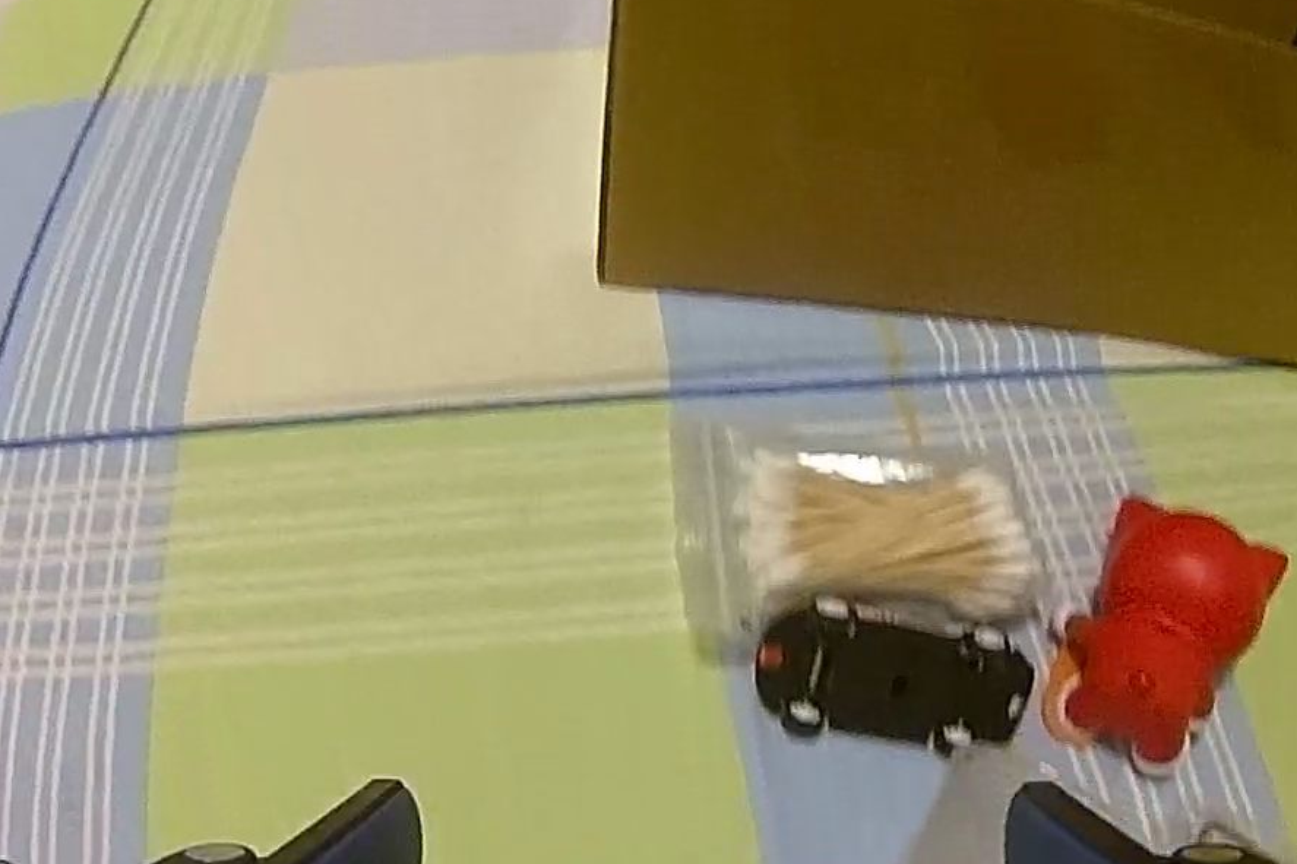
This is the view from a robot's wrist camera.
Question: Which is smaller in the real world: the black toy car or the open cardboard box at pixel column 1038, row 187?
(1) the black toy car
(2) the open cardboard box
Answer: (1) the black toy car

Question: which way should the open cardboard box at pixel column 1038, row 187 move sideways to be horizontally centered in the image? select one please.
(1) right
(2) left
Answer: (2) left

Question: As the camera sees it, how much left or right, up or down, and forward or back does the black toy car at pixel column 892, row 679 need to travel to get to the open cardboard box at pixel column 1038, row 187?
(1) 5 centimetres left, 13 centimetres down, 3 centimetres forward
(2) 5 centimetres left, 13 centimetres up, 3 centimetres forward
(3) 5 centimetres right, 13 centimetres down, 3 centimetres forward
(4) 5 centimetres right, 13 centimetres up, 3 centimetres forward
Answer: (4) 5 centimetres right, 13 centimetres up, 3 centimetres forward

